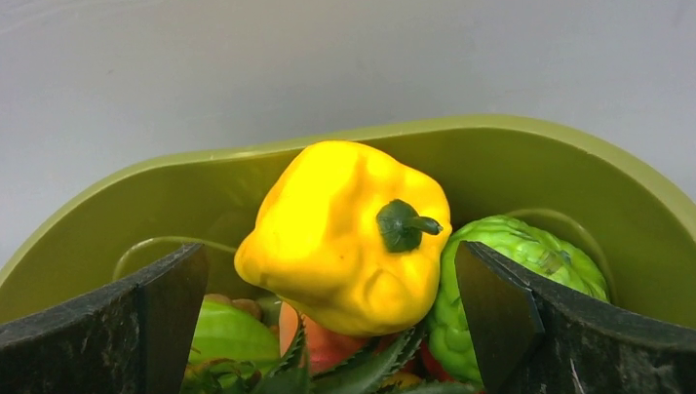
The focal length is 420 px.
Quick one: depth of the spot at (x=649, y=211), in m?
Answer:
The depth is 0.136m.
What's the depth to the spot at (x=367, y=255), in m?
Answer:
Looks like 0.155m.
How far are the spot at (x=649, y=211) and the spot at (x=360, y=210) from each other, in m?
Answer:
It's about 0.097m.
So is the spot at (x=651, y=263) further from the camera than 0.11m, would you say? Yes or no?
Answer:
Yes.
